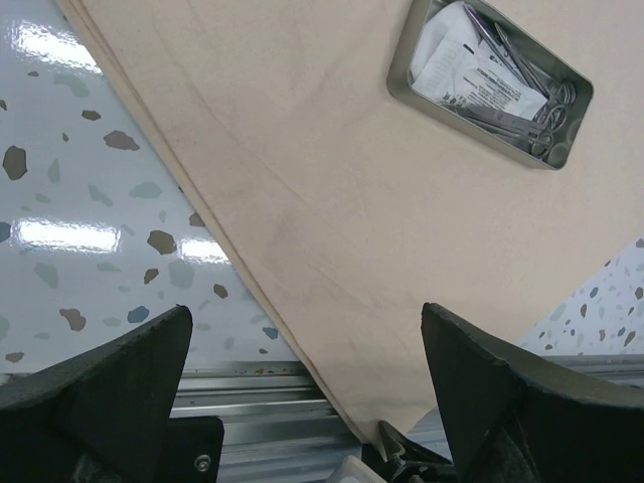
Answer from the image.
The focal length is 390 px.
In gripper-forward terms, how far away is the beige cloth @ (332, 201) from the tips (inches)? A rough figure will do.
Close to 6 in.
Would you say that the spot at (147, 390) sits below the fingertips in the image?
Yes.
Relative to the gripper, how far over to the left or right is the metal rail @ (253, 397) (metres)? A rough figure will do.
0.06 m to the left, more or less.
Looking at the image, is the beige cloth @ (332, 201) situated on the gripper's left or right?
It's right for the beige cloth @ (332, 201).
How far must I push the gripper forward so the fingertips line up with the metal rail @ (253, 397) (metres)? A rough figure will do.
0.05 m ahead.
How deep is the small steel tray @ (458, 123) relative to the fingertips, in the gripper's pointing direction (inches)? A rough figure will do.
Looks like 9 in.
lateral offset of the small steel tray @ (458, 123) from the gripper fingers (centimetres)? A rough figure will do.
It's 12 cm to the right.
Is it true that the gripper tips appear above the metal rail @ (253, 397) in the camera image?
Yes.
